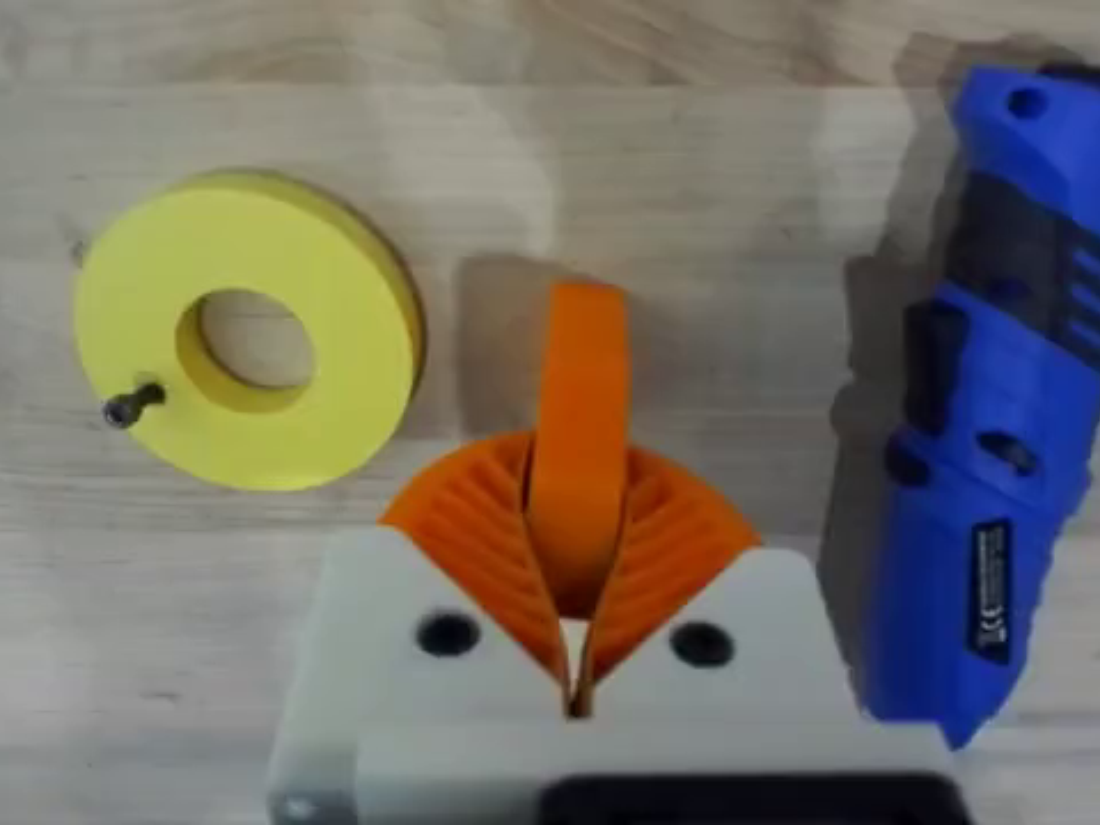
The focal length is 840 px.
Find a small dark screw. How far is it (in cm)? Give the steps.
Position in the image: (129, 411)
Edge pixels: (107, 422), (158, 383)
Apparent size = √((158 - 107)² + (422 - 383)²) = 64 px
True size ≈ 1.6 cm
Depth = focal length × true size / apparent size = 840 × 1.6 / 64 = 21.0 cm
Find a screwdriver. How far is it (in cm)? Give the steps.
Position in the image: (1000, 393)
Edge pixels: (907, 380), (1099, 424)
Apparent size = √((1099 - 907)² + (424 - 380)²) = 197 px
True size ≈ 4.9 cm
Depth = focal length × true size / apparent size = 840 × 4.9 / 197 = 20.9 cm
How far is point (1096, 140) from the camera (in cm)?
18.0
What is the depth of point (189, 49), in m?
0.201
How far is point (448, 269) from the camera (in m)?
0.229
